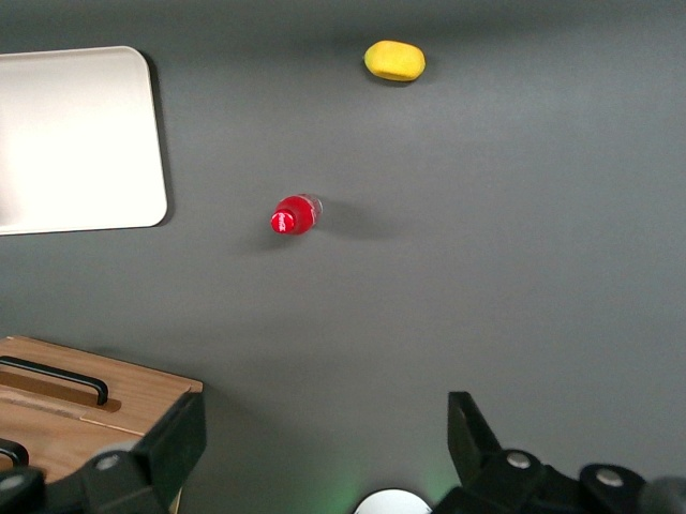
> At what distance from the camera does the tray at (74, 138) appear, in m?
Approx. 0.635 m.
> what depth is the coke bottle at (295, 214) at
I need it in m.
Approx. 0.487 m.
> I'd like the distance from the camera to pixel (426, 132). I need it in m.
Approx. 0.624 m.
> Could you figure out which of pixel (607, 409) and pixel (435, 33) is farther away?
Pixel (607, 409).
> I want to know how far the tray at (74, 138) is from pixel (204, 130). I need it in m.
Approx. 0.205 m.
